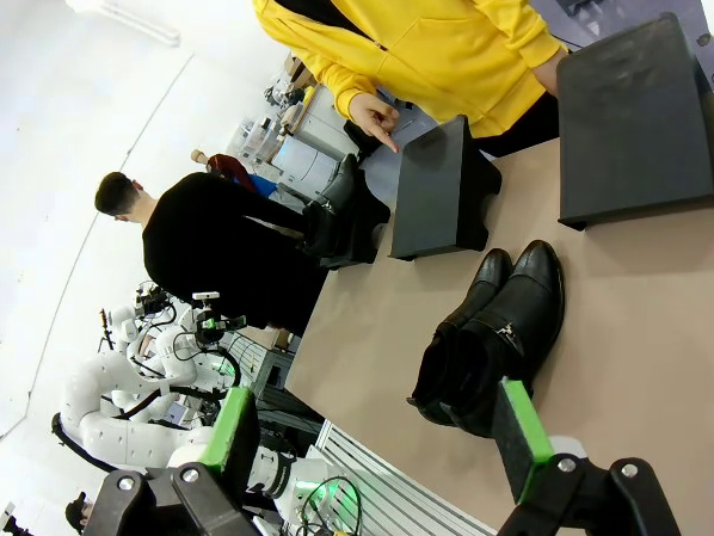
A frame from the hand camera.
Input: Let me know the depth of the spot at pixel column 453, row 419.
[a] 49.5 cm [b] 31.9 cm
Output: a
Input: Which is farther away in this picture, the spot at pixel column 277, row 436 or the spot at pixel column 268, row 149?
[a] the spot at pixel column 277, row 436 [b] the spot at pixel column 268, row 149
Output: b
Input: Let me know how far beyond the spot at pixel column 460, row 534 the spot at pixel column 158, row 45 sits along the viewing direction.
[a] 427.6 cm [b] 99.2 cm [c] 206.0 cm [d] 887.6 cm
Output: a
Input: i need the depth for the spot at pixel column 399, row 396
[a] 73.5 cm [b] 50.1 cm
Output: a
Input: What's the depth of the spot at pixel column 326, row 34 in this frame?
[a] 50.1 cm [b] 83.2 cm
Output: b
